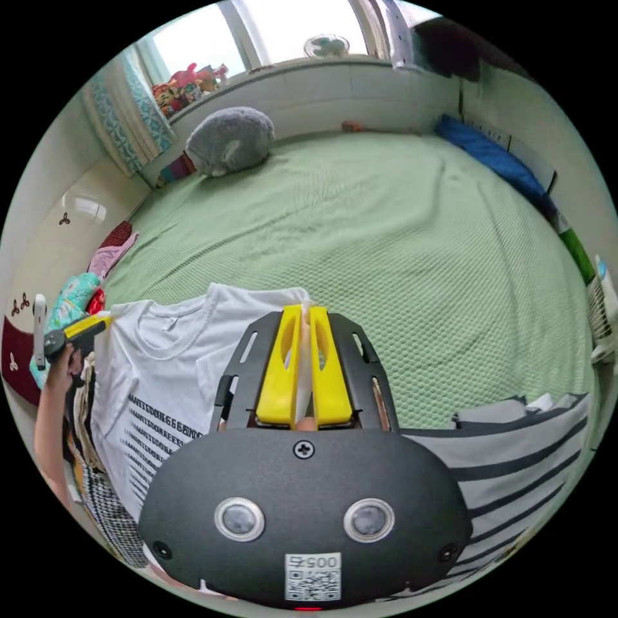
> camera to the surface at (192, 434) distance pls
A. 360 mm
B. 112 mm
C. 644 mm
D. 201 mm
D
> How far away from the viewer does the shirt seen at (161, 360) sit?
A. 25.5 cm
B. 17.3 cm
A
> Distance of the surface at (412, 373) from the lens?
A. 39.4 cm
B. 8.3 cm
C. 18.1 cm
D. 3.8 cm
C
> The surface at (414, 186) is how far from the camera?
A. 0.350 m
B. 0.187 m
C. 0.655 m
A
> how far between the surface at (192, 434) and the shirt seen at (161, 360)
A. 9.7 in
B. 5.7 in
B
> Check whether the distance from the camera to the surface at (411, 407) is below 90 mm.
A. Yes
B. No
B
